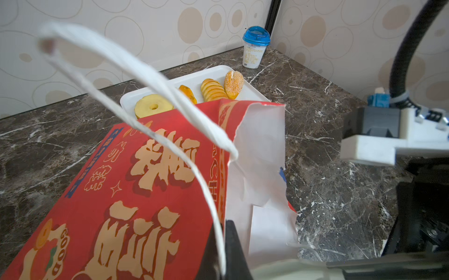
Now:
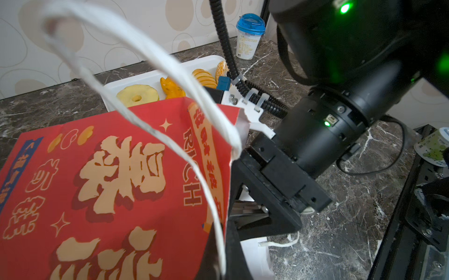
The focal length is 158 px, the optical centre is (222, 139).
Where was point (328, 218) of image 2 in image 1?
[334, 218]
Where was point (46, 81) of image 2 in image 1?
[72, 92]
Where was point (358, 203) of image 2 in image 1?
[363, 204]
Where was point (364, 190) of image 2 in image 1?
[369, 192]
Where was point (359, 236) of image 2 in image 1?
[364, 235]
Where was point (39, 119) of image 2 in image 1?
[68, 126]
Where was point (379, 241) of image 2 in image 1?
[385, 240]
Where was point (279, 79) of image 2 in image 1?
[284, 86]
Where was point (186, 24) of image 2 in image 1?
[196, 37]
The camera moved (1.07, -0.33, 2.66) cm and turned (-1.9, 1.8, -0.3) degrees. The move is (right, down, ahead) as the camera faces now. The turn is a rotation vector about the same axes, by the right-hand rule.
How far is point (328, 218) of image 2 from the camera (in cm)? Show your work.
In image 1: (334, 218)
Lens distortion: small, but non-square pixels can throw off triangulation
Depth by eye ≈ 30.2 cm
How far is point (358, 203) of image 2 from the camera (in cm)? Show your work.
In image 1: (363, 204)
Lens distortion: small, but non-square pixels can throw off triangulation
Depth by eye ≈ 32.7 cm
